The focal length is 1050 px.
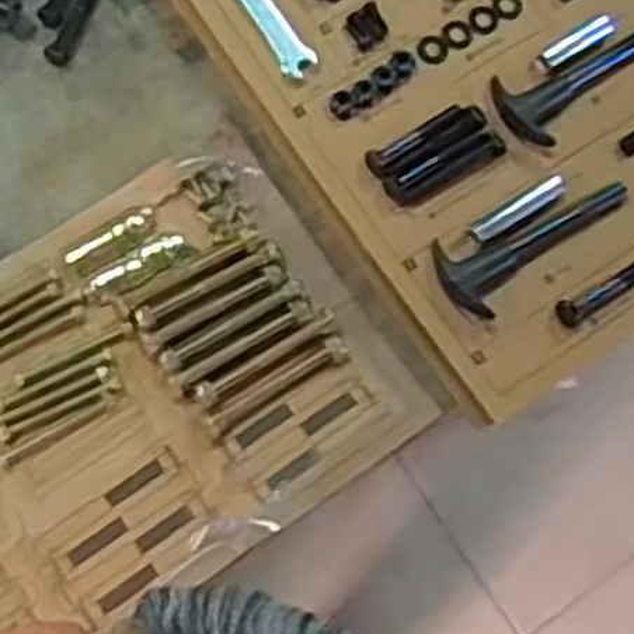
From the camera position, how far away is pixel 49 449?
0.61m

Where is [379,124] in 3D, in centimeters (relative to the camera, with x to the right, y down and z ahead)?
(3.8, -12.2, 67.5)

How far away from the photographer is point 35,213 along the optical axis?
646 millimetres

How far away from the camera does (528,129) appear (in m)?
0.69

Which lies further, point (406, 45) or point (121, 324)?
point (406, 45)

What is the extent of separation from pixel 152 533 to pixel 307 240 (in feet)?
0.67

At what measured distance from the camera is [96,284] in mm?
634

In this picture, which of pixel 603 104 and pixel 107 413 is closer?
pixel 107 413

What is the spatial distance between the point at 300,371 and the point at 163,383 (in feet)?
0.27

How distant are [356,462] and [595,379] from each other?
0.85 metres

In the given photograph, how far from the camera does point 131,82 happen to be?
677 mm

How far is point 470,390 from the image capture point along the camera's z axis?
642 millimetres

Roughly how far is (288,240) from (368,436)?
0.435 feet

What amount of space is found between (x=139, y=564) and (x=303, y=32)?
350mm

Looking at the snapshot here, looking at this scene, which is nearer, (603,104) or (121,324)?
(121,324)

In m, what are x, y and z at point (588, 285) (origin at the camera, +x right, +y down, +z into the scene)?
(0.163, -0.020, 0.672)

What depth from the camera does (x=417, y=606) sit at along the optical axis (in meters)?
1.37

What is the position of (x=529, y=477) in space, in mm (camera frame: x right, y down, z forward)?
(269, 205, 1419)

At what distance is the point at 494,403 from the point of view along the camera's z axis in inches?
25.06

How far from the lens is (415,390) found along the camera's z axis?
2.138ft

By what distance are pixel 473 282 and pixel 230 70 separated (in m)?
0.20
